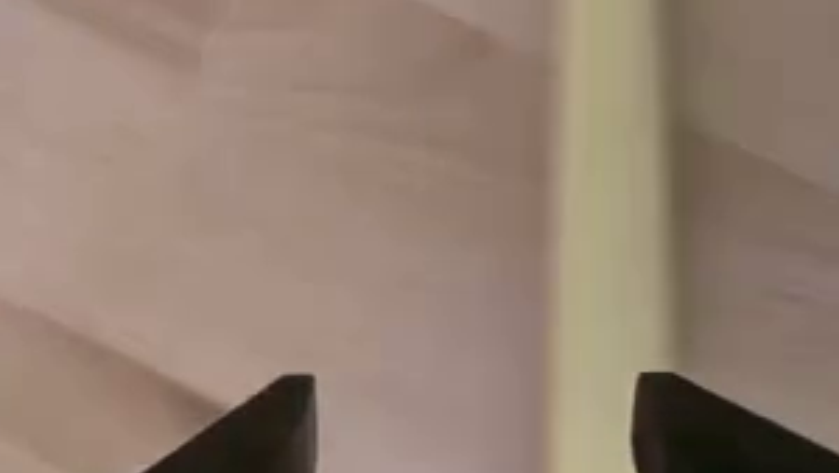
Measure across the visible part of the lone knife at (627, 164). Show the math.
Physical size ≈ 1.4 cm
Edges: (558, 167), (667, 163)
Size in pixels = sqrt((667 - 558)^2 + (167 - 163)^2) = 109 px
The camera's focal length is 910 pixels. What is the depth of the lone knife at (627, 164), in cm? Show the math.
Distance from the camera = focal length * physical size / size in pixels = 910 * 1.4 / 109 = 11.7 cm
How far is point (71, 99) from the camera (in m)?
0.154
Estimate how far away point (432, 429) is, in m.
0.171
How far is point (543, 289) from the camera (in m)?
0.144
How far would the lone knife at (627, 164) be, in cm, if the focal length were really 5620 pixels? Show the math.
Distance from the camera = focal length * physical size / size in pixels = 5620 * 1.4 / 109 = 72.2 cm
